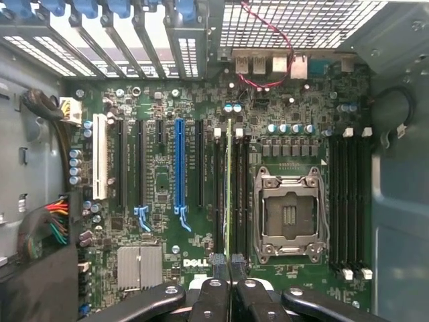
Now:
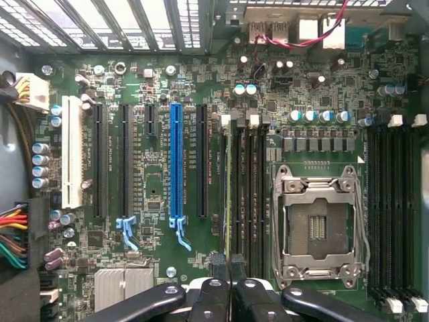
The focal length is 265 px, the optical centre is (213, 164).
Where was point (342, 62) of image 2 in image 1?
[308, 87]
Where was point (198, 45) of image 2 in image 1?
[196, 74]
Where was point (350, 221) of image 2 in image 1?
[314, 209]
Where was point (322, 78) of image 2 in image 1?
[292, 100]
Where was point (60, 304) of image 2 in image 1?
[90, 273]
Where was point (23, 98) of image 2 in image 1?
[66, 116]
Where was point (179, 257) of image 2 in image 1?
[182, 238]
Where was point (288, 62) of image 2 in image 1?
[265, 88]
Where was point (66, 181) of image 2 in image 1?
[96, 179]
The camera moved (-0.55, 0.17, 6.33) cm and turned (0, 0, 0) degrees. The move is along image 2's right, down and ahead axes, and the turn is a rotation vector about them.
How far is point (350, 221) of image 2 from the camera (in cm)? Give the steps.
Same point in image 1: (314, 209)
Lens distortion: small
Corrected for the turn = (314, 209) rotated by (0, 0, 0) degrees = (314, 209)
Shift in x = 314 − 350 = -36 px
Pixels from centre = 314 − 213 = 101 px
Depth = (focal length × move right − pixels from centre × move ahead) ÷ shift = (265 × (-0.55) − 101 × 6.33) ÷ (-36) = (-145.75 − 639.33) ÷ (-36) = -785.08 ÷ (-36) = 21.8 cm
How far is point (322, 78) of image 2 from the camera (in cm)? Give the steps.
Same point in image 1: (292, 100)
Lens distortion: small
Corrected for the turn = (292, 100) rotated by (0, 0, 0) degrees = (292, 100)
Shift in x = 292 − 322 = -30 px
Pixels from centre = 292 − 213 = 79 px
Depth = (focal length × move right − pixels from centre × move ahead) ÷ shift = (265 × (-0.55) − 79 × 6.33) ÷ (-30) = (-145.75 − 500.07) ÷ (-30) = -645.82 ÷ (-30) = 21.5 cm
